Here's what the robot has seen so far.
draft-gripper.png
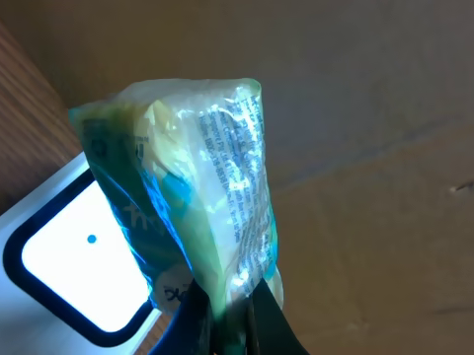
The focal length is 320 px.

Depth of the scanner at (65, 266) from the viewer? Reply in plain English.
13.6 centimetres, roughly.
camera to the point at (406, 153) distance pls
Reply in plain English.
It's about 19.4 centimetres away.
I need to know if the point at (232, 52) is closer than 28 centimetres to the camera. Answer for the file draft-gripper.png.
Yes
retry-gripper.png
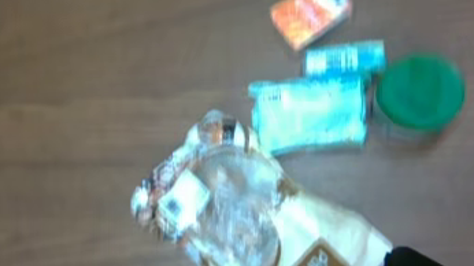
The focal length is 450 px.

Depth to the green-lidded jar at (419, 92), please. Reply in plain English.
I'd estimate 39.7 centimetres.
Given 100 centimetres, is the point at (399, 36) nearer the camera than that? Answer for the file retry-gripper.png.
Yes
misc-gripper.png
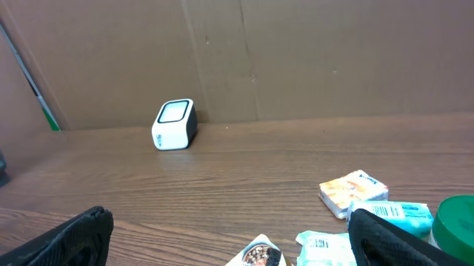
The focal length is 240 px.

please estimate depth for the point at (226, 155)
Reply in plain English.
51.5 centimetres from the camera.
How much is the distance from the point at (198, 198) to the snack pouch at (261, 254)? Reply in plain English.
Close to 18.0 centimetres.
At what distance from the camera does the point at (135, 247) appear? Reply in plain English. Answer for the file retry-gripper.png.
That's 49.1 centimetres.
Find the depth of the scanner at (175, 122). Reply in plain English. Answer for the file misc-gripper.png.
I'd say 57.0 centimetres.
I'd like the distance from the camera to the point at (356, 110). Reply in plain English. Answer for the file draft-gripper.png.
It's roughly 19.3 centimetres from the lens.
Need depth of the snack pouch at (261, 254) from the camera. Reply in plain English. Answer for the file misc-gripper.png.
I'd estimate 24.8 centimetres.
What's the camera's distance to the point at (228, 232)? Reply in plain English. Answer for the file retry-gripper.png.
Maybe 44.8 centimetres.
